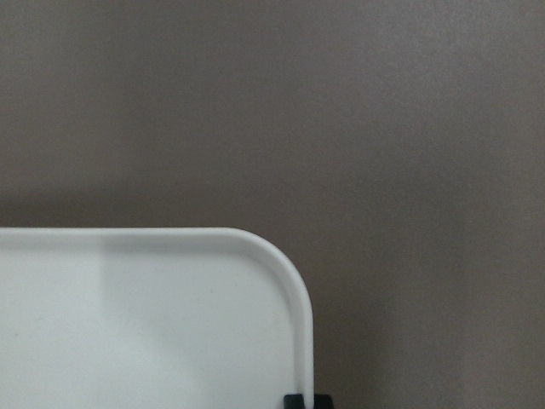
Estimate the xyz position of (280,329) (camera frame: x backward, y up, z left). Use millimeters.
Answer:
(-167, -54, -3)

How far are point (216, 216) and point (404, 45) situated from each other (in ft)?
0.436

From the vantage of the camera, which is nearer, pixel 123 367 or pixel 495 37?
pixel 123 367

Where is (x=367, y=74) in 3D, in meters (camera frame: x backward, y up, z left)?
(-0.206, 0.067, -0.049)

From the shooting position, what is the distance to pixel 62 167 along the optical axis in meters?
0.224

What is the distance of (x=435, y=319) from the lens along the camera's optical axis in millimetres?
195

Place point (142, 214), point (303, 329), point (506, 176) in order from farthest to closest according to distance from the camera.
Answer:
point (142, 214)
point (506, 176)
point (303, 329)

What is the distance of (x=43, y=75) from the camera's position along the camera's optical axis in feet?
0.751

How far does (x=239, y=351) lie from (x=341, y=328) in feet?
0.190

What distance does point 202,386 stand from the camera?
171 millimetres

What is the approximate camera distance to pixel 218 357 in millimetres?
170

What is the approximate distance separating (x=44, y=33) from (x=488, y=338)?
0.963 feet

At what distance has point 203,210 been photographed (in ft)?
0.697

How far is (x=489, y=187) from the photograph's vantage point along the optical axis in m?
0.196

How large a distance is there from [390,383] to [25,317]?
178mm

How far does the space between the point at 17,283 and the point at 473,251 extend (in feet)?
0.721

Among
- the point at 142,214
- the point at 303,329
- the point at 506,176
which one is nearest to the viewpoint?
the point at 303,329

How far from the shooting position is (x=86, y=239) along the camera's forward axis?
0.181 m

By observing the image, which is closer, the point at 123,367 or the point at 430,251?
the point at 123,367

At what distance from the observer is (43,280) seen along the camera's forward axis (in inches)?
7.22

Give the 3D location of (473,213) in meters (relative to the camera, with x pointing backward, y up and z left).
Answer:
(-0.196, -0.005, -0.099)

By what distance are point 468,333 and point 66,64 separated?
0.858ft

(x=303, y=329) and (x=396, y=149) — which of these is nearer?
(x=303, y=329)
